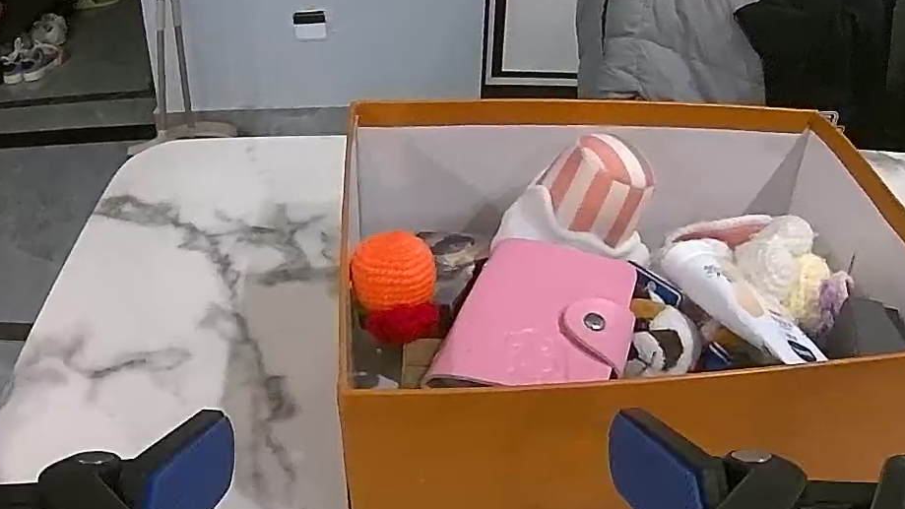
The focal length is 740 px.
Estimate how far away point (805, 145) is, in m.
0.430
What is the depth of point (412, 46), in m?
1.964
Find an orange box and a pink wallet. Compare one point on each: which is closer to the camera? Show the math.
Orange box: pixel (444, 469), depth: about 26.3 cm
Pink wallet: pixel (543, 313), depth: about 32.3 cm
Comparison: 26.3 < 32.3
Closer to the camera: orange box
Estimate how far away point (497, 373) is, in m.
0.293
